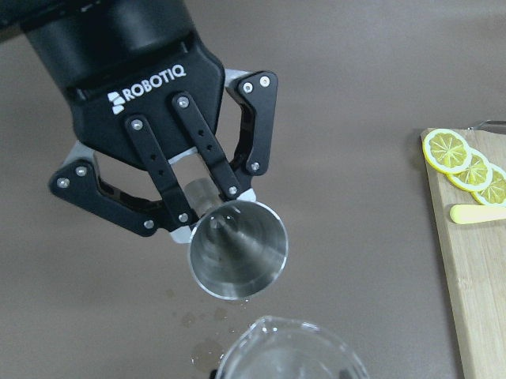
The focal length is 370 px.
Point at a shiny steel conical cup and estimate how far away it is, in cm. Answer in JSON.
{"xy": [238, 250], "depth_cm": 20.4}
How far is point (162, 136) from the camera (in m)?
0.198
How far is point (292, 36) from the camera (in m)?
0.472
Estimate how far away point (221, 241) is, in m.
0.210
